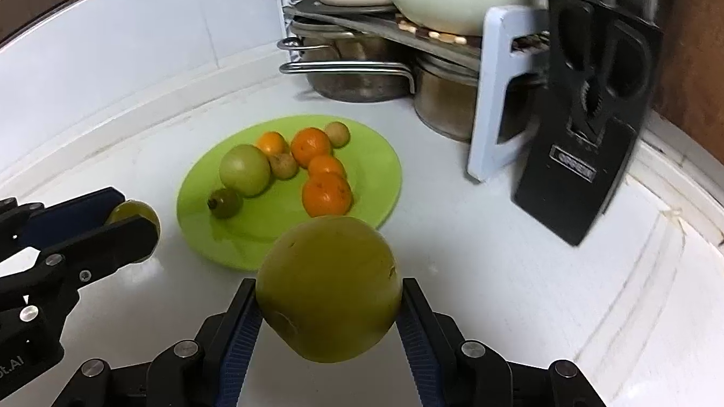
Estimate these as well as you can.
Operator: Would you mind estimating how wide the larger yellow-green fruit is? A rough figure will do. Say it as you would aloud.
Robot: Five centimetres.
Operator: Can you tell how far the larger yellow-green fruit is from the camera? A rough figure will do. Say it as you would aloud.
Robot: Nine centimetres.
